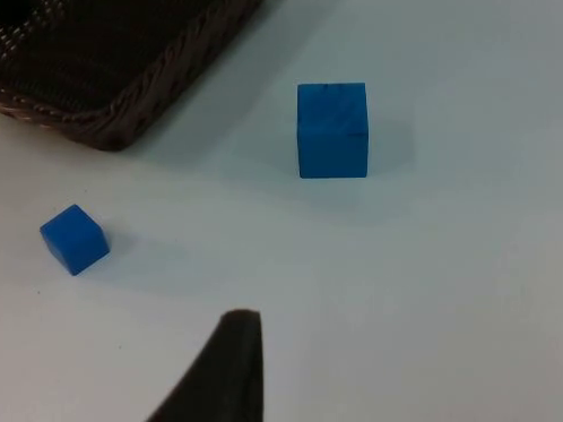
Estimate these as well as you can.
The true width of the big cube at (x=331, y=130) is two inches.
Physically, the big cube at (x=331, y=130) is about three inches in length.
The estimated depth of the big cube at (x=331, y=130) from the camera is eighteen inches.
